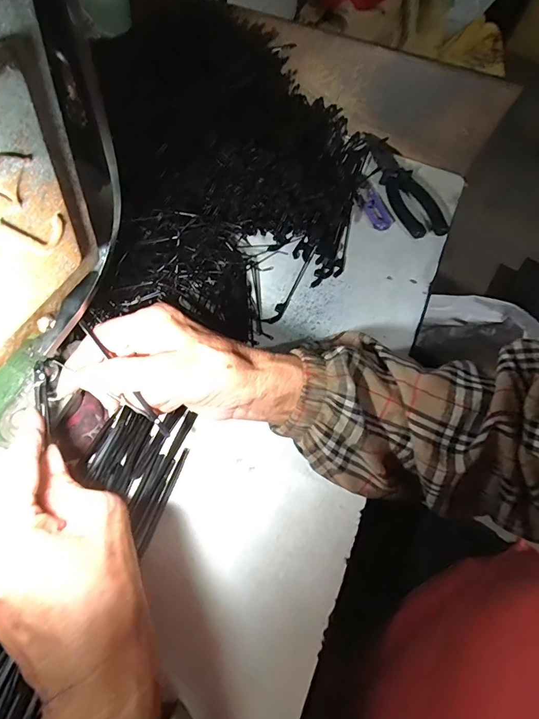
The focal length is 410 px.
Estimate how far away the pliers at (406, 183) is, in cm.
49.2
